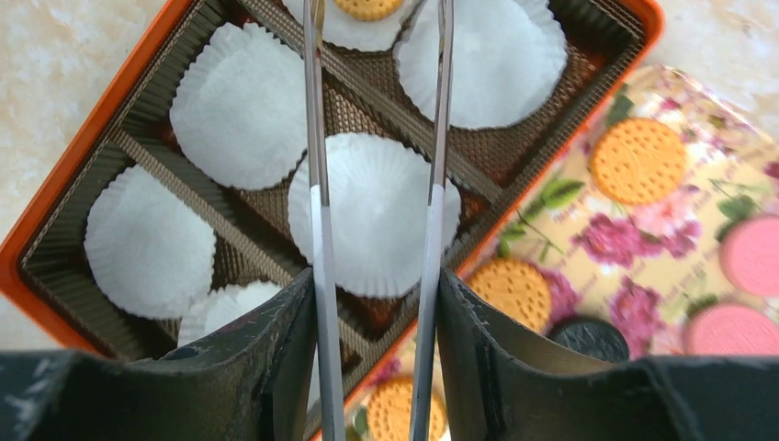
Which side of the orange cookie at [639, 155] do I put my fingers on to slide it closer to the gripper, left or right, in the camera view?
Right

Is a rightward move in the image the correct choice for getting from the black cookie at [585, 334] to the pink cookie at [750, 245]?
Yes

From the camera's viewpoint, on which side of the pink cookie at [750, 245] is the black cookie at [585, 334] located: right or left?
Left

